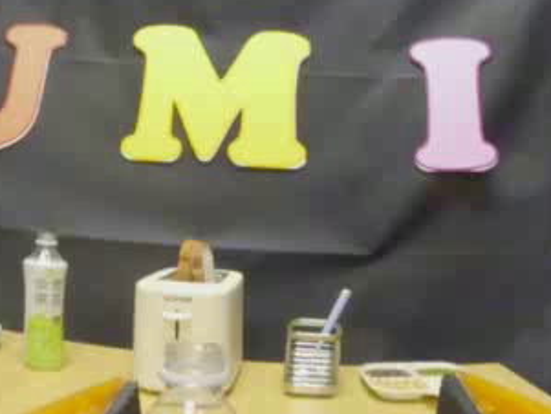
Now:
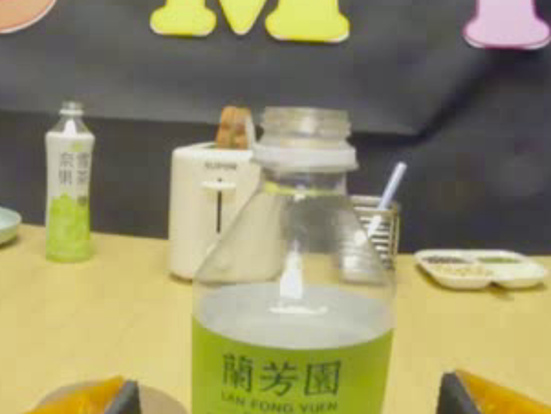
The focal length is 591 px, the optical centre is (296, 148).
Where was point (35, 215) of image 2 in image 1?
[15, 326]
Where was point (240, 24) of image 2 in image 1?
[204, 152]
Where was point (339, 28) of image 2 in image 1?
[297, 156]
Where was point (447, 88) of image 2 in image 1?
[398, 210]
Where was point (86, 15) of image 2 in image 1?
[62, 138]
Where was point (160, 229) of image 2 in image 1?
[127, 345]
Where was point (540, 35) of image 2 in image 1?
[487, 158]
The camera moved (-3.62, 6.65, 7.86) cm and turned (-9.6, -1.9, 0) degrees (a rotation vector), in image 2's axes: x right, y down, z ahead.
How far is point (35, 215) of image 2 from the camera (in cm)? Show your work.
Match in image 1: (15, 326)
Lens distortion: too large to triangulate
Estimated depth ≈ 92.3 cm
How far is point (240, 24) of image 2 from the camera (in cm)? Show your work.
Match in image 1: (204, 152)
Lens distortion: too large to triangulate
Estimated depth ≈ 93.8 cm
